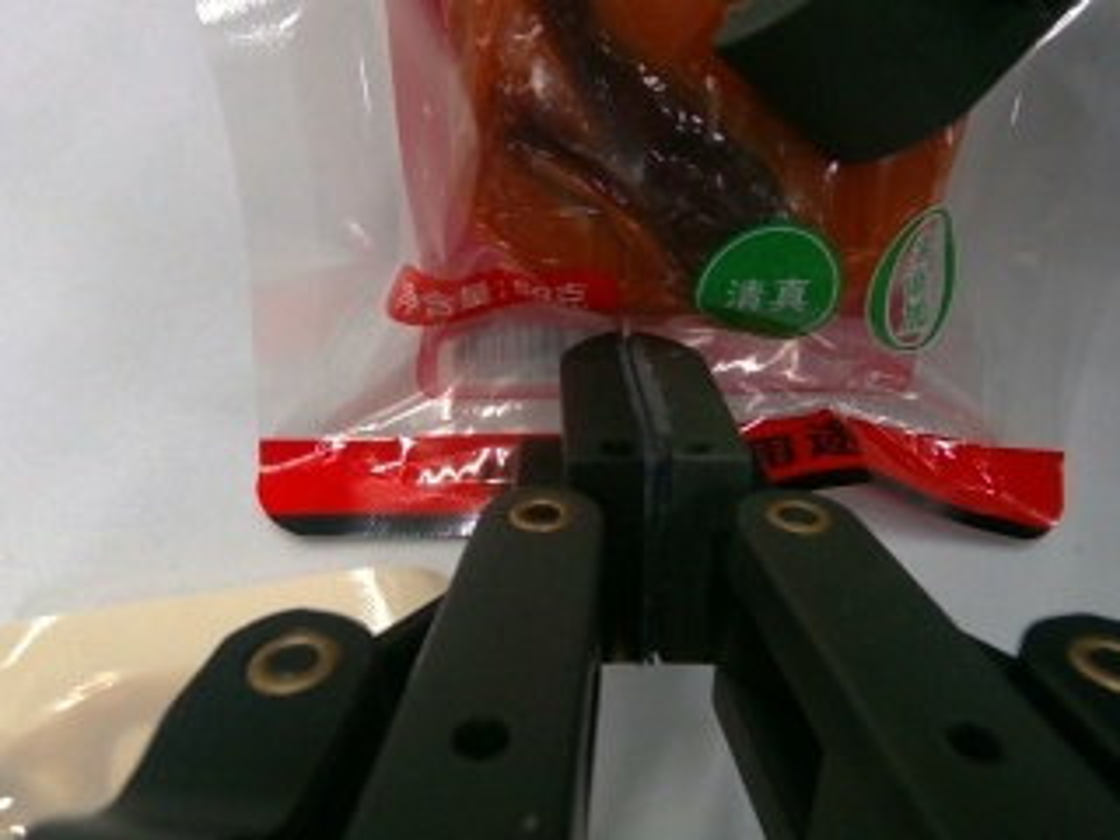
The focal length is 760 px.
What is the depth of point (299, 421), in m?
0.11
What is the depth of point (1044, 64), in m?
0.14
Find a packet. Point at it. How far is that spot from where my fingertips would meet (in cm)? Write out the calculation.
Where the fingertips would meet: at (643, 463), depth ~ 11.2 cm
Packet: at (509, 201), depth ~ 9.8 cm
Ahead = object depth - fingertip depth = 9.8 - 11.2 = -1.4 cm
Right of the fingertips ~ -1.9 cm
Down from the fingertips ~ -3.5 cm
Straight-line distance = sqrt(ahead**2 + right**2 + down**2) = sqrt((-1.4)**2 + (-1.9)**2 + (-3.5)**2) = 4.2 cm
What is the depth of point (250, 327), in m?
0.12
